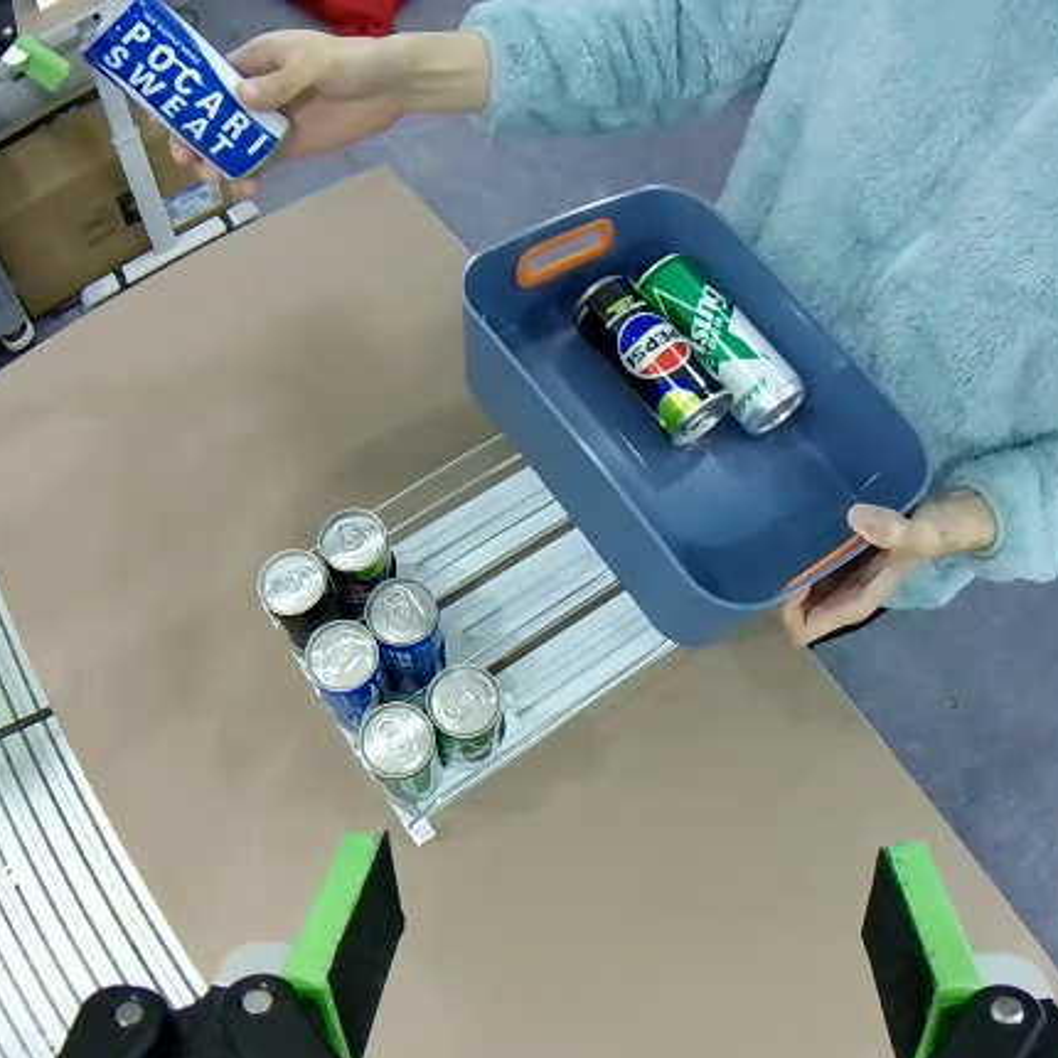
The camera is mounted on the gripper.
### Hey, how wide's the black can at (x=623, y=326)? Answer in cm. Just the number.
4.6

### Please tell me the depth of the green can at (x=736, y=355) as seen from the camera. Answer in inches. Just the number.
21.9

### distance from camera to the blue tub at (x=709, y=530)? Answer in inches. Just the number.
22.3

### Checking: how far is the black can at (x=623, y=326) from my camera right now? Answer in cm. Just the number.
55.3

